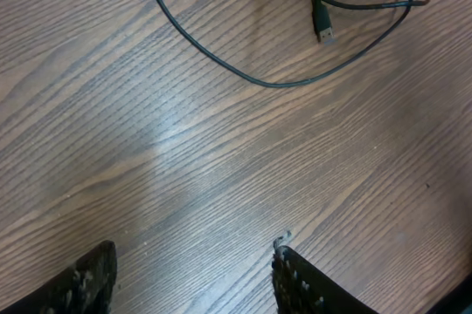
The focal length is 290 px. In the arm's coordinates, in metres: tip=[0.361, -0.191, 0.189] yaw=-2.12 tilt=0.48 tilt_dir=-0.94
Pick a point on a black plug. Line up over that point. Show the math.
Black plug: at (322, 17)
Spot straight below the gripper: (159, 187)
Offset right in the picture: about 0.173 m
Offset up in the picture: about 0.185 m
Picture right, in the arm's axes = (cos(yaw), sin(yaw)) = (cos(-2.12), sin(-2.12)) = (-0.522, -0.853)
Picture up, in the arm's axes = (-sin(yaw), cos(yaw)) = (0.853, -0.522)
Move = offset right * picture right + offset up * picture up = 0.173 * (-0.522, -0.853) + 0.185 * (0.853, -0.522) = (0.067, -0.244) m
New position = tip + move = (0.361, -0.191) + (0.067, -0.244) = (0.428, -0.435) m
Length of the move = sqrt(0.067^2 + (-0.244)^2) = 0.253 m
Lined up to begin with (within 0.02 m)? 0.253 >= 0.02, so no
